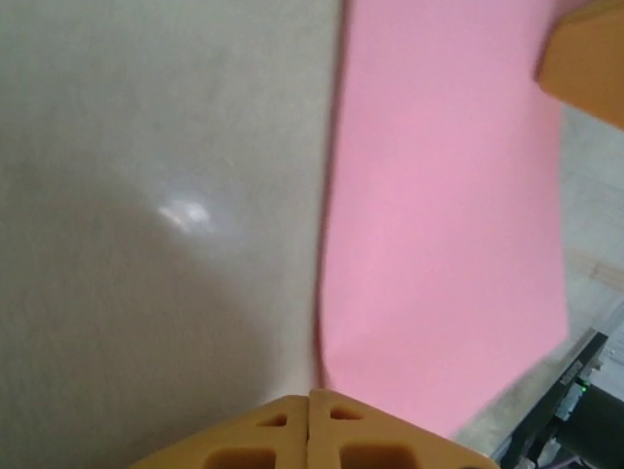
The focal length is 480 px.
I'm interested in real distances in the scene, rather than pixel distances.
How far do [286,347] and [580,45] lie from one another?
0.319 feet

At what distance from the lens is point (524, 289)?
8.23 inches

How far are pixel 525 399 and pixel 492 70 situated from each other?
0.30 m

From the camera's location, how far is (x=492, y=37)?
0.10m

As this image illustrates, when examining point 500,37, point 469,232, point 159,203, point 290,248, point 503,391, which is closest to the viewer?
point 159,203

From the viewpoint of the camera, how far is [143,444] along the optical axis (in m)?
0.08

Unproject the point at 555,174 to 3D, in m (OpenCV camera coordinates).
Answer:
(0.086, -0.021, 0.170)

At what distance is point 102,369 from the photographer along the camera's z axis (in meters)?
0.06

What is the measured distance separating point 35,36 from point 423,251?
0.10 metres

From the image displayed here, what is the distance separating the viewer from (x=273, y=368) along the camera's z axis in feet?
0.31

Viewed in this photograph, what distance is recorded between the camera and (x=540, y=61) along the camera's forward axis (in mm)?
123

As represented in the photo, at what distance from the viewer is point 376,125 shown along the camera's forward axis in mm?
86

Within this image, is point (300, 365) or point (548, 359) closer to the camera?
point (300, 365)

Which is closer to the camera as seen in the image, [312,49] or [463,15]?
[312,49]

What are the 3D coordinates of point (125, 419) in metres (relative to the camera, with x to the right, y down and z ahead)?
(-0.028, 0.028, 0.071)

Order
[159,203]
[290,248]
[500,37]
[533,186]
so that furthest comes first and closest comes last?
[533,186] → [500,37] → [290,248] → [159,203]

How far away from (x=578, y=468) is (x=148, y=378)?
0.47 meters

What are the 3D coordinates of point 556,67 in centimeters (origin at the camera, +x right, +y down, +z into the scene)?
(6.0, -4.1, 11.9)

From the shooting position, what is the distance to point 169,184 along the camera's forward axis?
0.06m

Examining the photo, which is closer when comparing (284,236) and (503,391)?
(284,236)

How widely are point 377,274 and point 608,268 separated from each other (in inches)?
12.80

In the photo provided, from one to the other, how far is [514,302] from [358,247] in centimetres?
13.6

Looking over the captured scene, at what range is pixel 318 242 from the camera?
0.287 ft
